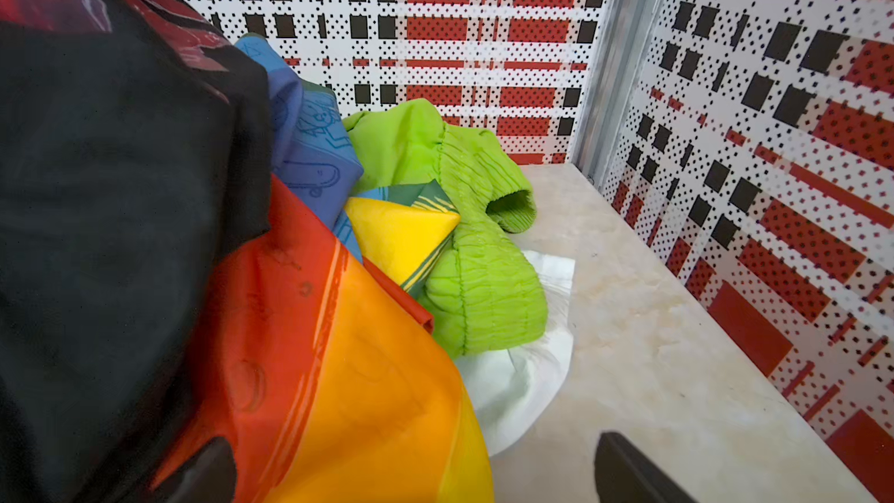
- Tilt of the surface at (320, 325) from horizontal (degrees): 27
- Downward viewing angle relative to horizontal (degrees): 38
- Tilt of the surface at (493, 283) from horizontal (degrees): 41
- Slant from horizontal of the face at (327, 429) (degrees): 59
